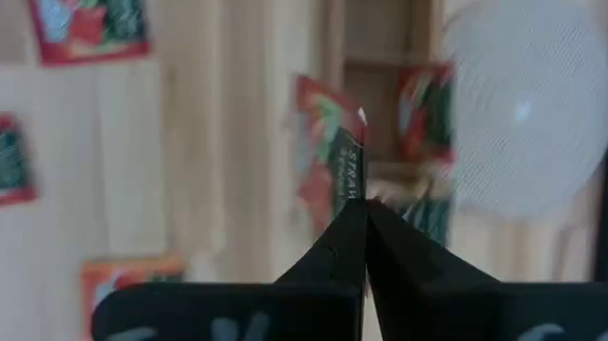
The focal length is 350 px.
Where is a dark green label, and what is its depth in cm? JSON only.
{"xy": [8, 175], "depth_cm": 24.6}
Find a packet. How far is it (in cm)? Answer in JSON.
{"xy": [86, 1], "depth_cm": 24.0}
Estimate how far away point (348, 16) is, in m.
0.27
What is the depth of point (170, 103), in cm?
26.1
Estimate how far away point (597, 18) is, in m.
0.31
